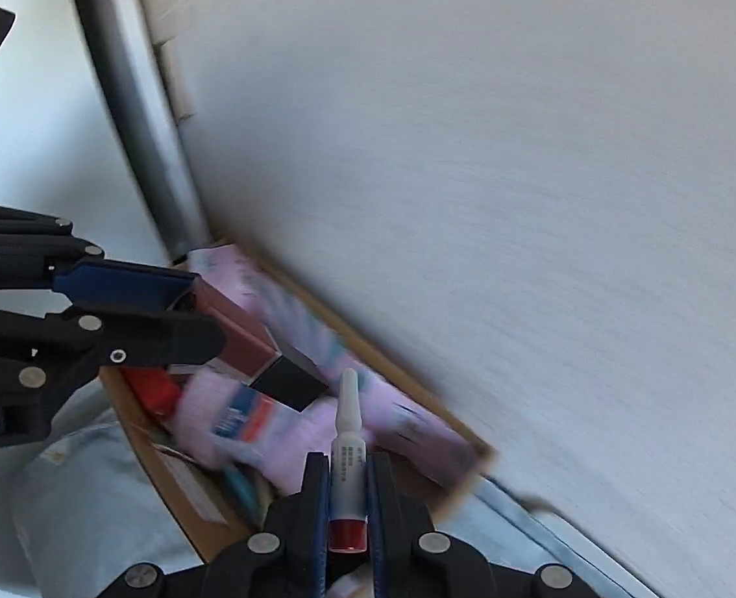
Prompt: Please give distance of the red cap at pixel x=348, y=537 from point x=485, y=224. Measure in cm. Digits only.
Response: 13.6

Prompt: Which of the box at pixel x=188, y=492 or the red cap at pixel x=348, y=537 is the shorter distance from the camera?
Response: red cap

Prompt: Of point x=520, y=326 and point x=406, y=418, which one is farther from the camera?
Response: point x=406, y=418

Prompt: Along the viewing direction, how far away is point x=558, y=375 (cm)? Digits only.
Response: 17.7

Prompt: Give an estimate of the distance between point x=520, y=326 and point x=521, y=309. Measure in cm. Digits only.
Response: 1.0

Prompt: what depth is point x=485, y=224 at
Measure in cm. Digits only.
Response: 16.9

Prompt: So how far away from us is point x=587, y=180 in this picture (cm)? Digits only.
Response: 12.2

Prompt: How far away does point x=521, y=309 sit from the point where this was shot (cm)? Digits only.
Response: 17.7

